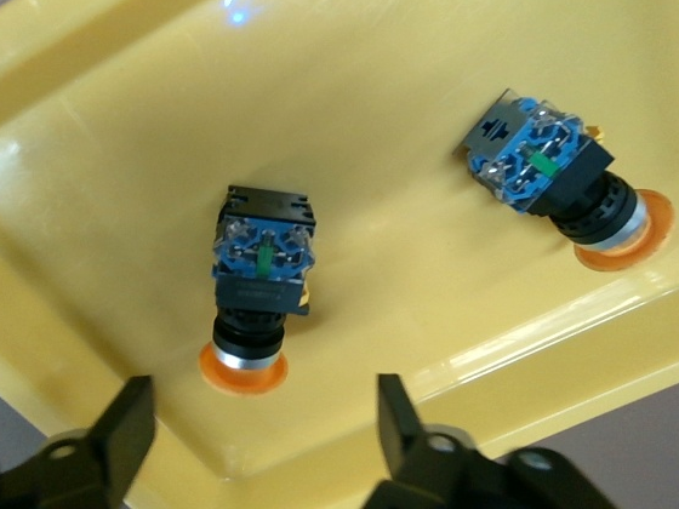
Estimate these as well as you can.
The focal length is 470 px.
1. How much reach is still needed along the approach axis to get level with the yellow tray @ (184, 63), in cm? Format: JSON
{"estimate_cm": 1.5}
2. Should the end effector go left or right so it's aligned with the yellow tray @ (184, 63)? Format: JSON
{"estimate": "left"}
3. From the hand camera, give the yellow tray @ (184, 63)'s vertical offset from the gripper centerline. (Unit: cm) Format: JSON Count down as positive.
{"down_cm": -11.4}
